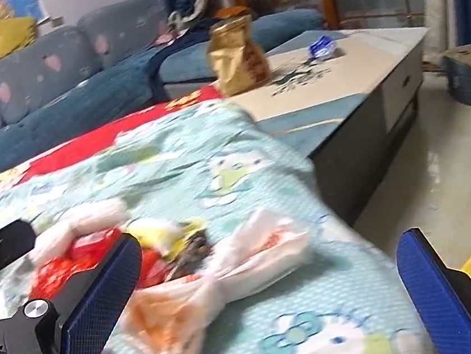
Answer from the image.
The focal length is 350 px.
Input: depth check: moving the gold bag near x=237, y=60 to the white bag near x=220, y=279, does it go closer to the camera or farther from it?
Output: closer
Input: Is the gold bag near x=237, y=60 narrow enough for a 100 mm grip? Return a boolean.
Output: false
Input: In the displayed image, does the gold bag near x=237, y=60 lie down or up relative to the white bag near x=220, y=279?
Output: up
